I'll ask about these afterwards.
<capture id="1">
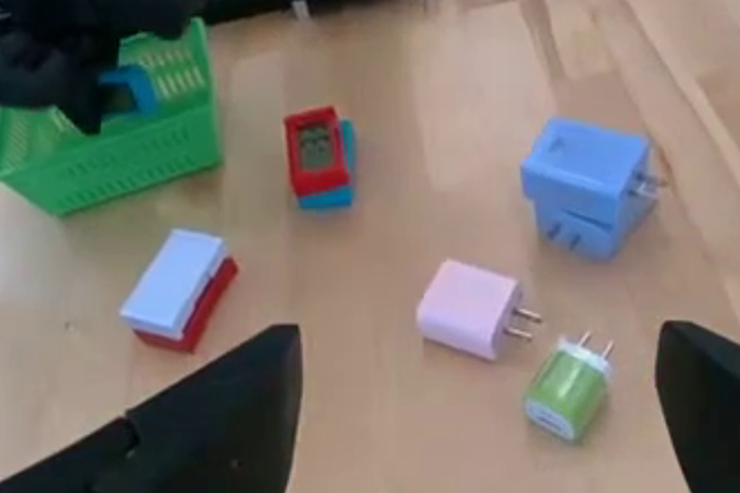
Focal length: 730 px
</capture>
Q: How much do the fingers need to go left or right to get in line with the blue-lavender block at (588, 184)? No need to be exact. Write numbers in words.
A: Right seven centimetres.
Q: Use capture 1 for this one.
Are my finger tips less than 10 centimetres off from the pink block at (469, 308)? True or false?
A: False.
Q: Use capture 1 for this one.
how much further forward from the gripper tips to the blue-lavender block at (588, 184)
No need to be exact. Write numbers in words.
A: Twenty-six centimetres.
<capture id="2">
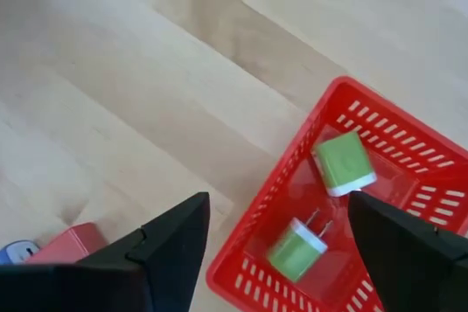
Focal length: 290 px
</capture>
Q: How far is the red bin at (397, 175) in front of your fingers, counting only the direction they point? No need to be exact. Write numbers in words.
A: Eleven centimetres.
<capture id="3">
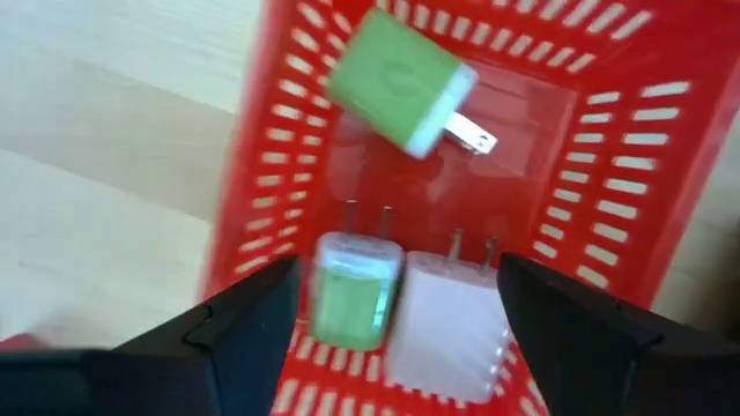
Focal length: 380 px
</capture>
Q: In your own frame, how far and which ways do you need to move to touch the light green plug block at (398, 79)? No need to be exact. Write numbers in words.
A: Left zero centimetres, up five centimetres, forward two centimetres.
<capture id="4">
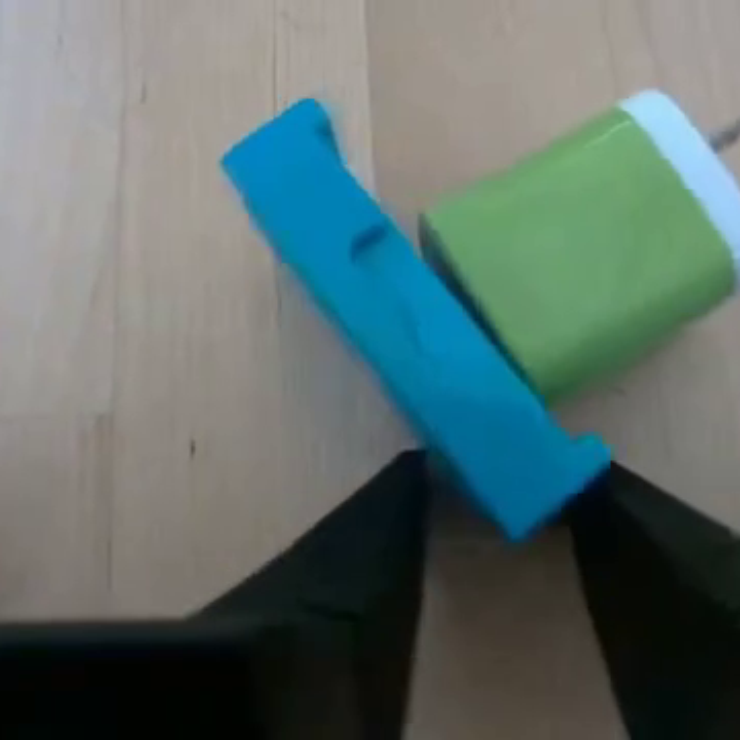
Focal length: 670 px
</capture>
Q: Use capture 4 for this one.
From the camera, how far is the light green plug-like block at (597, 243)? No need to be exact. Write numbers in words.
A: Eight centimetres.
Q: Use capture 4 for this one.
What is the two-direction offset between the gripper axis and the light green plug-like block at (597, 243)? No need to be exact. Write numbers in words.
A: Right one centimetre, up four centimetres.
